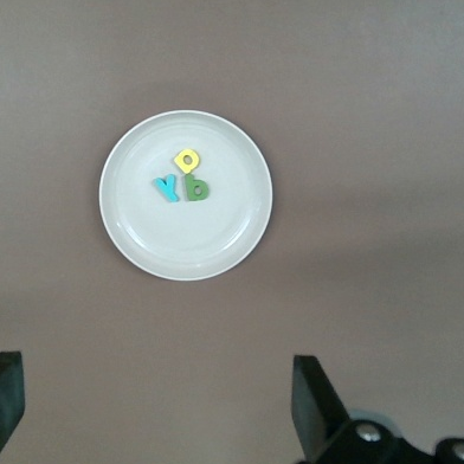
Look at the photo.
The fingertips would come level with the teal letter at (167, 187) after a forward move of 15 in.
